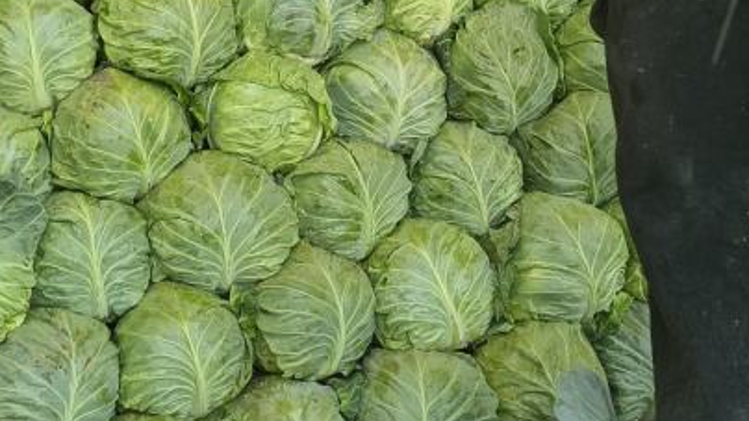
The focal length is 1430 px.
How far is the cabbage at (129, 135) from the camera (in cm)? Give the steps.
Opposite edges: (49, 137), (192, 137)
Real span: about 31.1 cm
Span in pixels = 192 - 49 = 143 px
Distance from the camera = focal length * real span / span in pixels = 1430 * 31.1 / 143 = 311.0 cm
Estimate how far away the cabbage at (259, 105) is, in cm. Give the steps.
Opposite edges: (201, 112), (332, 112)
Real span: about 29.8 cm
Span in pixels = 332 - 201 = 131 px
Distance from the camera = focal length * real span / span in pixels = 1430 * 29.8 / 131 = 325.3 cm
